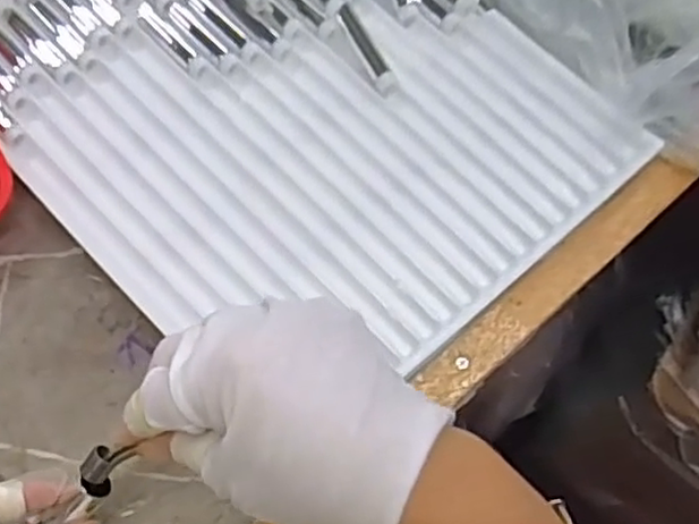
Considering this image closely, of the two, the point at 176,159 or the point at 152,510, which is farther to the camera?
the point at 176,159

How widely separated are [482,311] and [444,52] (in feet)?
0.617

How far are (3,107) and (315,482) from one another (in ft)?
1.154

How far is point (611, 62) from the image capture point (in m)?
0.539

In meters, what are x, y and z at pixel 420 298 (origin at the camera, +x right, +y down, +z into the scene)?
(0.039, 0.025, 0.475)

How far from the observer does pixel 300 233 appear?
1.561 feet

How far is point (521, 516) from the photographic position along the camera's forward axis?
0.928 ft

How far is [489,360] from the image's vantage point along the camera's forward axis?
0.463m

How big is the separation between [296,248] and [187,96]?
12.9 cm

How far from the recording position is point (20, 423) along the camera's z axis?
0.402m

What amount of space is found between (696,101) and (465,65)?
142 millimetres

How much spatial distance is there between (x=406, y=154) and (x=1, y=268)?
265 mm

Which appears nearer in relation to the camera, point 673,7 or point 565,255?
point 565,255

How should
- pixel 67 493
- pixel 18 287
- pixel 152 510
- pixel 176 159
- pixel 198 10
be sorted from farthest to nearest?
pixel 198 10
pixel 176 159
pixel 18 287
pixel 152 510
pixel 67 493

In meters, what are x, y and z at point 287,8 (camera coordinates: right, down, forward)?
(-0.048, -0.164, 0.550)

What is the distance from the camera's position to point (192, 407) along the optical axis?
0.842 feet

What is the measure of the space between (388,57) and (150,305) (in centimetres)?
23.6

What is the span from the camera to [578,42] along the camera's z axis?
1.835 feet

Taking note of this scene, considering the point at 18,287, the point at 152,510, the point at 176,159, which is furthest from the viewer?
the point at 176,159

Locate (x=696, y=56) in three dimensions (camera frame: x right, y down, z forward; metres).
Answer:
(0.194, -0.112, 0.526)

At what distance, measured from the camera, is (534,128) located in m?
0.553

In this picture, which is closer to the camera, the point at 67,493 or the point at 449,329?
the point at 67,493

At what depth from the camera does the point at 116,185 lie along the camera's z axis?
0.471 meters
